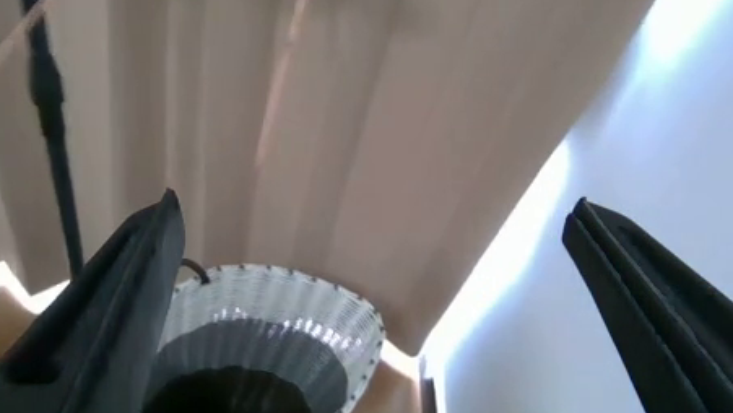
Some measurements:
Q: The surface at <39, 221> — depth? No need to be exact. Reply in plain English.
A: In camera coordinates, the surface at <39, 221> has a depth of 95 centimetres.
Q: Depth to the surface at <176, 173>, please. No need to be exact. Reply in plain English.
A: The camera sees the surface at <176, 173> at a depth of 93 centimetres.
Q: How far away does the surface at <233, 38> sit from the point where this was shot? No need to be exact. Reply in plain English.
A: The z-distance from the camera to the surface at <233, 38> is 76 centimetres.
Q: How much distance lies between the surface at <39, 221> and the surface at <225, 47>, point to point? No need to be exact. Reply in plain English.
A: The distance of the surface at <39, 221> from the surface at <225, 47> is about 51 centimetres.
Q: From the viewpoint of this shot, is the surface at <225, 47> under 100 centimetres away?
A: Yes
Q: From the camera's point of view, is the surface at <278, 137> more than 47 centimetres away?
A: Yes
